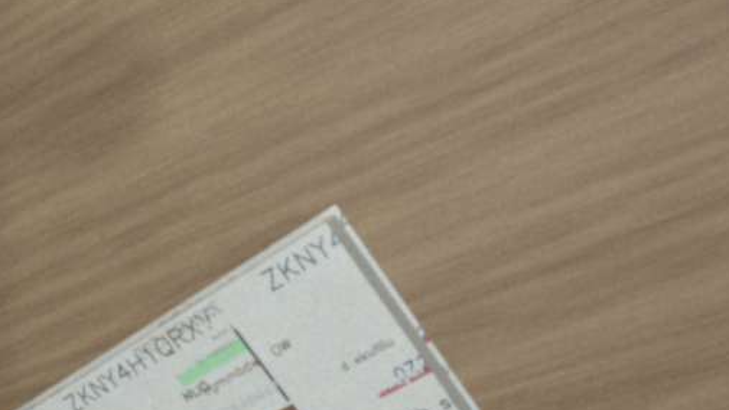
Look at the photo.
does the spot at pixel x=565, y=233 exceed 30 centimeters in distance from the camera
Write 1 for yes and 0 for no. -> 0
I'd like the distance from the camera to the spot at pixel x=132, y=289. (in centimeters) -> Estimated at 17.4 centimeters.
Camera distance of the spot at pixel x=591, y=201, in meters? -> The depth is 0.153 meters.
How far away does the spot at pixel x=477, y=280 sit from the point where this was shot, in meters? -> That's 0.162 meters.
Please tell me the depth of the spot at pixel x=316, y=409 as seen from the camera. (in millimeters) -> Estimated at 158 millimeters.
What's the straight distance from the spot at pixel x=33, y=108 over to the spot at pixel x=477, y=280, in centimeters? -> Close to 13.8 centimeters.
